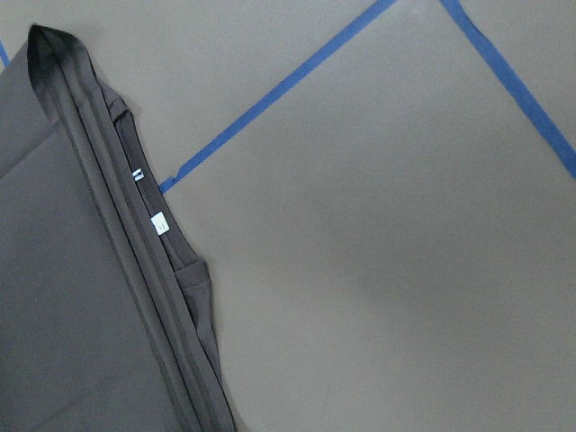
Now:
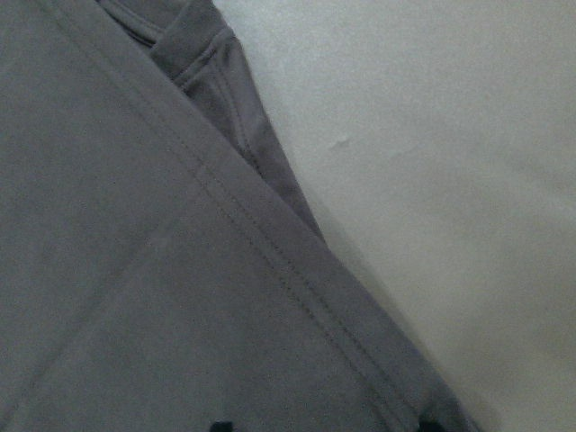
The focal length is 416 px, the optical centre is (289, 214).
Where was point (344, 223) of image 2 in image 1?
[229, 380]
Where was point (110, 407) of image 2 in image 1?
[128, 406]
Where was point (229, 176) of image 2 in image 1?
[192, 342]
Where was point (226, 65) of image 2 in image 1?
[203, 294]
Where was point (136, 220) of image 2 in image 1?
[154, 339]
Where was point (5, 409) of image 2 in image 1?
[88, 388]
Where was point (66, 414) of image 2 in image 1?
[111, 401]
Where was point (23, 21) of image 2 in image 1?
[129, 225]
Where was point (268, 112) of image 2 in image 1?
[214, 320]
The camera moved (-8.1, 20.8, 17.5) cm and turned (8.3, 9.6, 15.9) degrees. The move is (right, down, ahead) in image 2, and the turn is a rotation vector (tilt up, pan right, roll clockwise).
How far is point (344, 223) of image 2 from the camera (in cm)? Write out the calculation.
Same point in image 1: (229, 380)
Lens distortion: small
Without the rotation = (229, 380) rotated by (-8.3, -9.6, -15.9) degrees = (212, 482)
Disparity in y = 482 - 223 = 259 px
Pixels from centre = 482 - 214 = 268 px
Depth = (focal length * move down - pixels from centre * move ahead) / disparity = (416 * 20.8 - 268 * 17.5) / 259 = (8652.8 - 4690) / 259 = 3962.8 / 259 = 15.3 cm
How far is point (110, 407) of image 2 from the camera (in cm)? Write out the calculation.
Same point in image 1: (128, 406)
Lens distortion: small
Without the rotation = (128, 406) rotated by (-8.3, -9.6, -15.9) degrees = (103, 559)
Disparity in y = 559 - 407 = 152 px
Pixels from centre = 559 - 214 = 345 px
Depth = (focal length * move down - pixels from centre * move ahead) / disparity = (416 * 20.8 - 345 * 17.5) / 152 = (8652.8 - 6037.5) / 152 = 2615.3 / 152 = 17.2 cm
